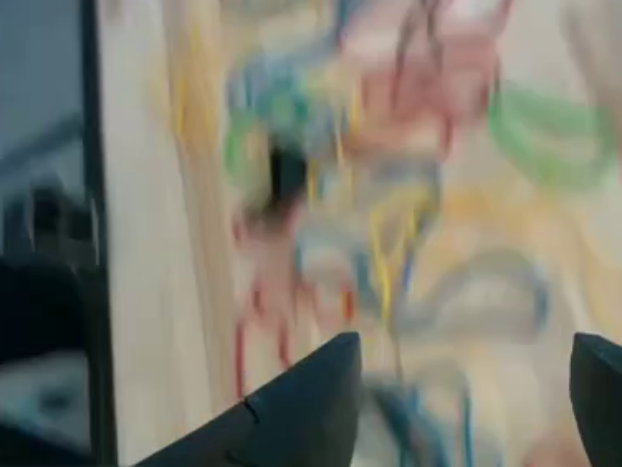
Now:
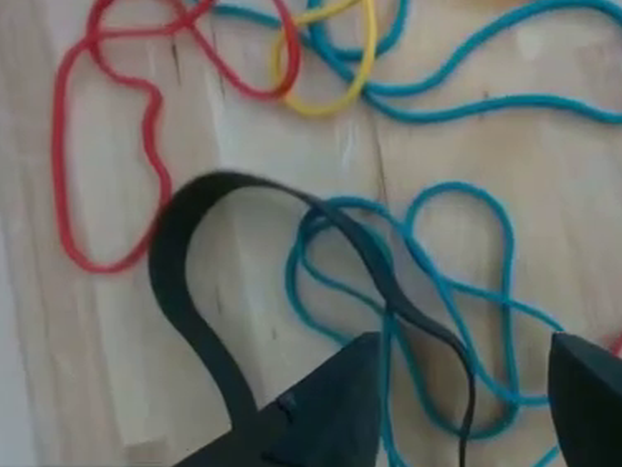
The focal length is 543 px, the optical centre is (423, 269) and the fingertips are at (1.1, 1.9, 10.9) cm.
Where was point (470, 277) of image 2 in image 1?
[448, 426]
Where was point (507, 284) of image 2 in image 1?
[468, 429]
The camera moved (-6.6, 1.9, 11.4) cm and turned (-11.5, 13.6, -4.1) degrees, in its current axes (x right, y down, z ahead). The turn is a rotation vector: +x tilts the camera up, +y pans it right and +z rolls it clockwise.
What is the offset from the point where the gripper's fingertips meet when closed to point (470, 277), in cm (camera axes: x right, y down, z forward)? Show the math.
In image 1: (448, 426)
Lens distortion: small
Corrected for the turn = (448, 426) rotated by (11.5, -13.6, 4.1) degrees = (312, 311)
Shift in x = 312 − 470 = -158 px
Pixels from centre = 312 − 423 = -111 px
Depth = (focal length × move right − pixels from centre × move ahead) ÷ shift = (543 × (-6.6) − (-111) × 11.4) ÷ (-158) = (-3583.8 − (-1265.4)) ÷ (-158) = -2318.4 ÷ (-158) = 14.7 cm
Right of the camera = (x − centre x) × depth ÷ focal length = (470 − 423) × 14.7 ÷ 543 = 1.3 cm
Down from the camera = (y − centre y) × depth ÷ focal length = (277 − 269) × 14.7 ÷ 543 = 0.2 cm
From the fingertips = (right, down, depth) − fingertips = (1.3, 0.2, 14.7) − (1.1, 1.9, 10.9) = (0.2, -1.7, 3.8) cm
Between the fingers? no
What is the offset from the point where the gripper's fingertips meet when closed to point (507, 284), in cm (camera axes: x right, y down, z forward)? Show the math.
In image 1: (468, 429)
Lens distortion: small
Corrected for the turn = (468, 429) rotated by (11.5, -13.6, 4.1) degrees = (331, 315)
Shift in x = 331 − 507 = -176 px
Pixels from centre = 331 − 423 = -92 px
Depth = (focal length × move right − pixels from centre × move ahead) ÷ shift = (543 × (-6.6) − (-92) × 11.4) ÷ (-176) = (-3583.8 − (-1048.8)) ÷ (-176) = -2535 ÷ (-176) = 14.4 cm
Right of the camera = (x − centre x) × depth ÷ focal length = (507 − 423) × 14.4 ÷ 543 = 2.2 cm
Down from the camera = (y − centre y) × depth ÷ focal length = (284 − 269) × 14.4 ÷ 543 = 0.4 cm
From the fingertips = (right, down, depth) − fingertips = (2.2, 0.4, 14.4) − (1.1, 1.9, 10.9) = (1.1, -1.5, 3.5) cm
Between the fingers? no
